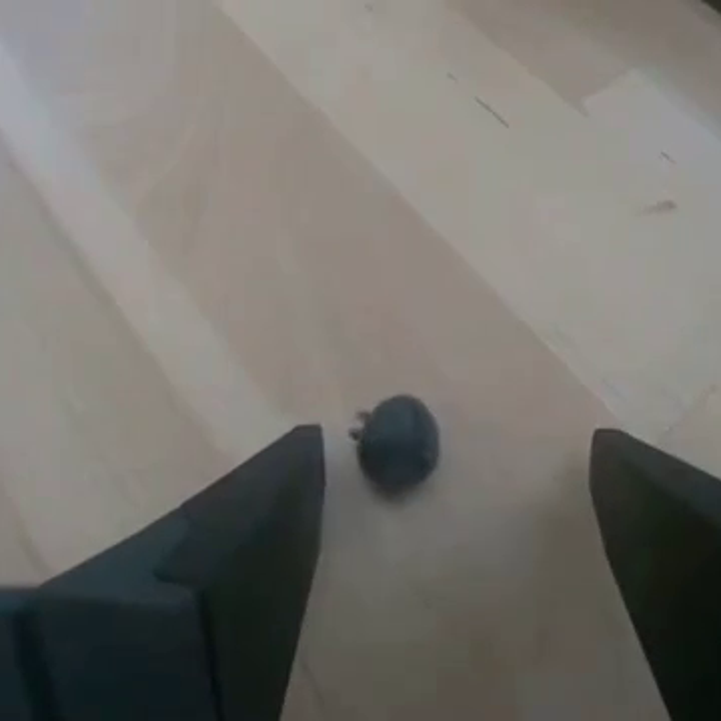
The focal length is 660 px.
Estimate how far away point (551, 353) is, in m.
0.125
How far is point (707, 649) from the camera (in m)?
0.076
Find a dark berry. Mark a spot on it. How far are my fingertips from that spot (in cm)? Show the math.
Where the fingertips would meet: pixel (466, 471), depth ≈ 10.9 cm
Dark berry: pixel (399, 441), depth ≈ 11.4 cm
Ahead = object depth − fingertip depth = 11.4 − 10.9 = 0.5 cm
Right of the fingertips ≈ -1.1 cm
Down from the fingertips ≈ -0.4 cm
Total distance = √(ahead² + right² + down²) = √(0.5² + (-1.1)² + (-0.4)²) = 1.3 cm
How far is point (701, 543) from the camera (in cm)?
7.7
